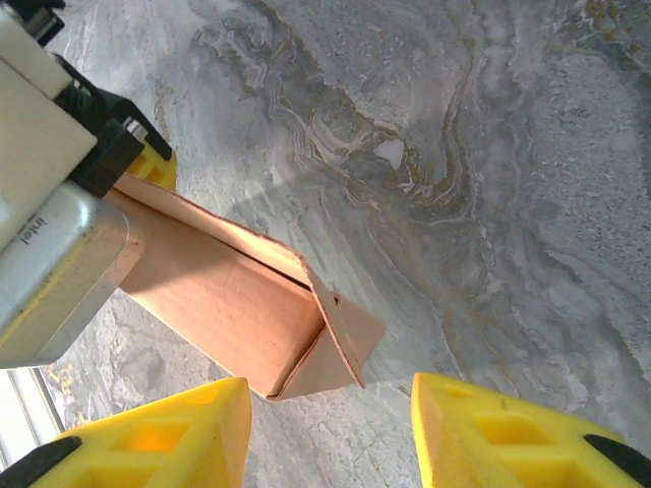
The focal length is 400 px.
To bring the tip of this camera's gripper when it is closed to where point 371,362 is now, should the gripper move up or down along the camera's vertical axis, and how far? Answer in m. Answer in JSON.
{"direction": "down", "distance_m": 0.030}

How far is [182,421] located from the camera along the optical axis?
2.80 inches

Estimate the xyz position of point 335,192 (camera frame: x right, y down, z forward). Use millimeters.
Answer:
(5, -34, 260)

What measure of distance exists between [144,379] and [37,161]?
0.229m

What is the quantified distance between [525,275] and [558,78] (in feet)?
0.404

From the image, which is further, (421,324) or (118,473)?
(421,324)

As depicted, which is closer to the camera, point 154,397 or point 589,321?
point 589,321

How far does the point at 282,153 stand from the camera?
283mm

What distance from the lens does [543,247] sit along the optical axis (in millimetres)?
211

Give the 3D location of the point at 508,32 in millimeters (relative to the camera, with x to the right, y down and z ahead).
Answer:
(117, -138, 255)

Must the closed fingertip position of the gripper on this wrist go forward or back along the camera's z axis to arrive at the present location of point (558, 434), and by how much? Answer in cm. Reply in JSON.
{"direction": "back", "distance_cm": 3.0}

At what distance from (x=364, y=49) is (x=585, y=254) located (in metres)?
0.200

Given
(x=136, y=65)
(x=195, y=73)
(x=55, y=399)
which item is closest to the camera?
(x=55, y=399)

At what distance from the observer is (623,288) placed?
194 millimetres

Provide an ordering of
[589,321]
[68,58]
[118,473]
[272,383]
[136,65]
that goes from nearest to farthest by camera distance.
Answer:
[118,473] < [272,383] < [589,321] < [136,65] < [68,58]

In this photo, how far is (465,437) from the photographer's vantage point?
0.207 feet

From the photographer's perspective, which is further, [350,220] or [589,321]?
[350,220]

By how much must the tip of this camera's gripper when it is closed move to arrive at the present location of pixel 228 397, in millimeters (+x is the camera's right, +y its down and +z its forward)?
(-21, -5, -14)

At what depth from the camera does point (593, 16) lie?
240 mm

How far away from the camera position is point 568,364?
192mm

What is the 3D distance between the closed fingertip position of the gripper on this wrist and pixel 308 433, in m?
0.146

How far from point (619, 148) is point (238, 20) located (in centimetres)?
30.1

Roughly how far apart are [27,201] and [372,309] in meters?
0.184

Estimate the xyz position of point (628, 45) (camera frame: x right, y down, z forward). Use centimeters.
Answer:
(17.4, -11.6, 22.8)

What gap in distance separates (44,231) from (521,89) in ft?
0.842

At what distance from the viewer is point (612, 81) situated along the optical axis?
0.737 ft

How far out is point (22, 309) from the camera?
0.074 metres
